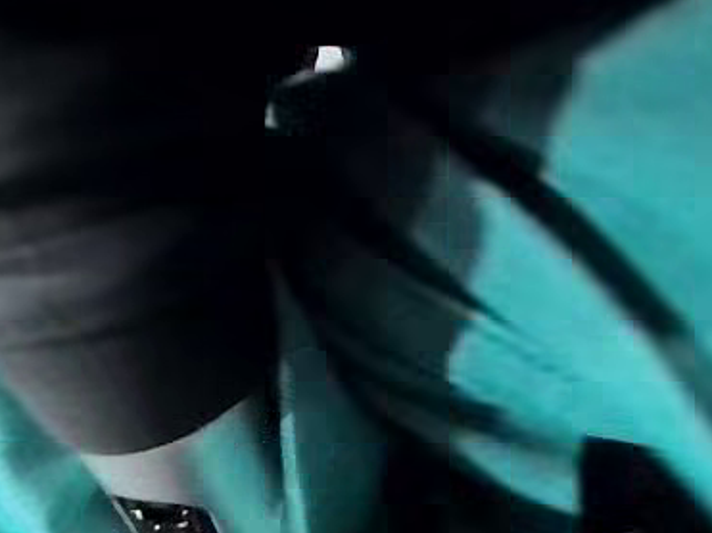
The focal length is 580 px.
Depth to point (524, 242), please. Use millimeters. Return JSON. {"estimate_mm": 80}
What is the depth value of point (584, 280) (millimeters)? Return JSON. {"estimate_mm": 76}
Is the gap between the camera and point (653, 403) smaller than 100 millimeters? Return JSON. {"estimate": true}
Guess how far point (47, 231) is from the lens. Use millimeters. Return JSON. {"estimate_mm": 66}
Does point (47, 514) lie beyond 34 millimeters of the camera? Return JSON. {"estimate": true}
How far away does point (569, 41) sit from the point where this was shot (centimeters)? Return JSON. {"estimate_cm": 8.0}
